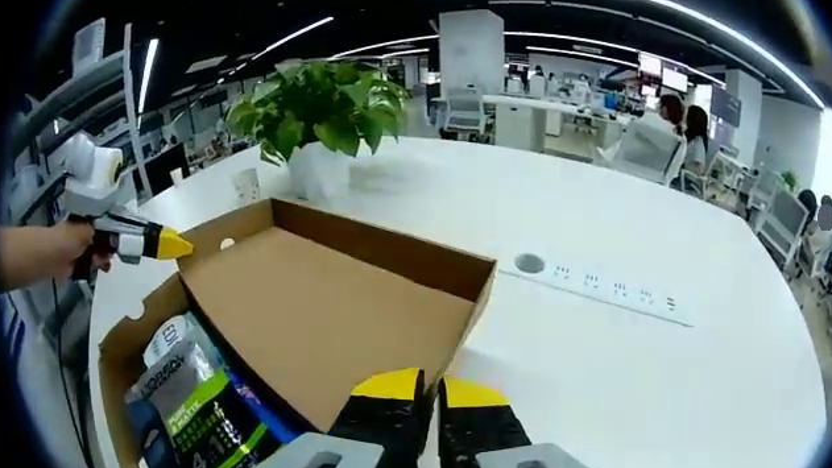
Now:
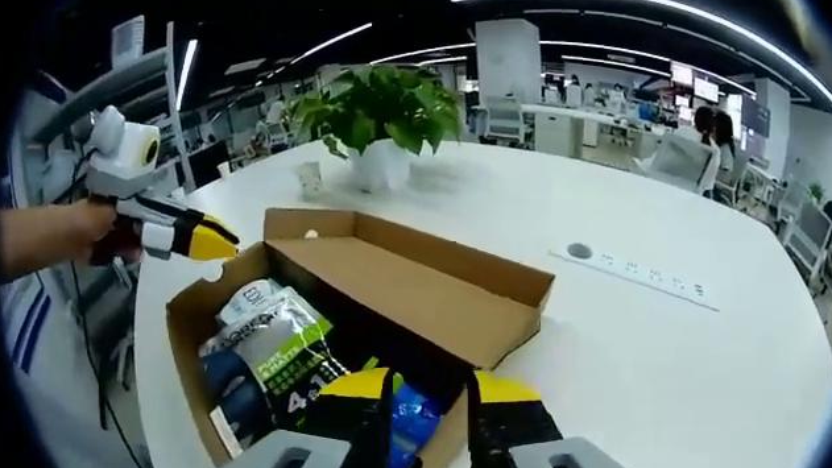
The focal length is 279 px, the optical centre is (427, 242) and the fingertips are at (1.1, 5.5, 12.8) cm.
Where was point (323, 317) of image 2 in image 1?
[222, 366]
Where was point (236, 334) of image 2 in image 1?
[153, 381]
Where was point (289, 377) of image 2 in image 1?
[192, 435]
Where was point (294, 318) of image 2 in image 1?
[199, 365]
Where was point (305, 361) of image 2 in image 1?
[204, 419]
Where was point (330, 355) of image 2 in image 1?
[224, 415]
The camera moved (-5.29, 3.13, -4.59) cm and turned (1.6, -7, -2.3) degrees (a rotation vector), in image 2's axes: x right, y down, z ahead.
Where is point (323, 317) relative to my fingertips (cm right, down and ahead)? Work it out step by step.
Same point in image 1: (222, 366)
Lens distortion: too large to triangulate
Estimated depth ≈ 21.1 cm
Right of the camera ≈ -8.5 cm
Down from the camera ≈ 6.1 cm
Offset = (right, down, depth) − fingertips = (-8.5, 6.1, 21.1) − (1.1, 5.5, 12.8) = (-9.6, 0.6, 8.3) cm
Would closing now pinch that exact spot? no
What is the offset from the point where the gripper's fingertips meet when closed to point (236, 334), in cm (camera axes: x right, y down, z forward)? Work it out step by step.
Same point in image 1: (153, 381)
Lens distortion: too large to triangulate
Estimated depth ≈ 19.3 cm
Right of the camera ≈ -16.7 cm
Down from the camera ≈ 8.1 cm
Offset = (right, down, depth) − fingertips = (-16.7, 8.1, 19.3) − (1.1, 5.5, 12.8) = (-17.8, 2.6, 6.5) cm
Would closing now pinch that exact spot? no
